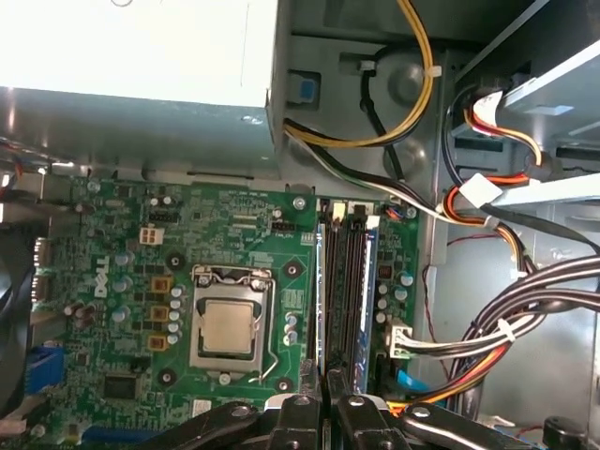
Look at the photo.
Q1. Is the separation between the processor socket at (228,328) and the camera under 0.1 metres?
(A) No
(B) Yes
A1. (A) No

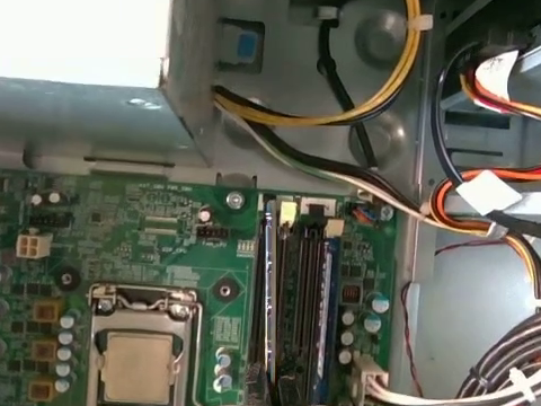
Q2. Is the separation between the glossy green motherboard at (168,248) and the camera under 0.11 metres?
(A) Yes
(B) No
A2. (B) No

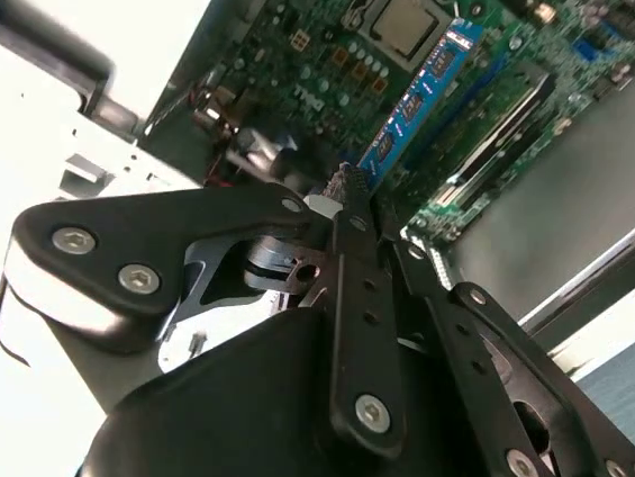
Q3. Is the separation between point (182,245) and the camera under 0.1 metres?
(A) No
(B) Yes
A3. (B) Yes

